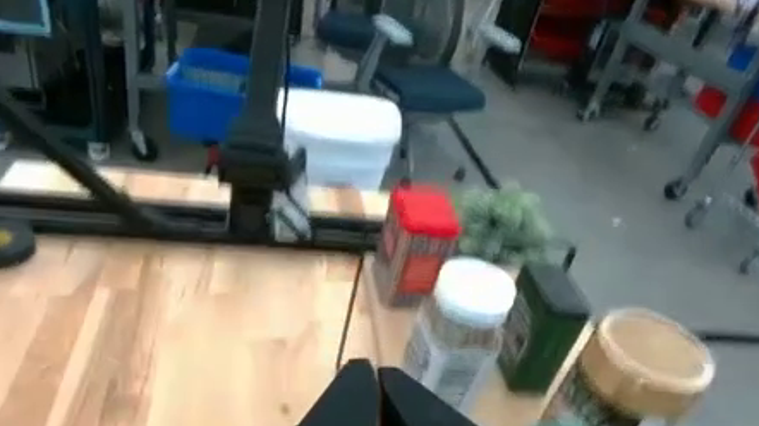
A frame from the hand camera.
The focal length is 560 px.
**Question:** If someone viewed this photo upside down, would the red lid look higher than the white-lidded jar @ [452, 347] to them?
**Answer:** no

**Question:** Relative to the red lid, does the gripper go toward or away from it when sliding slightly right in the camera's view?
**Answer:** toward

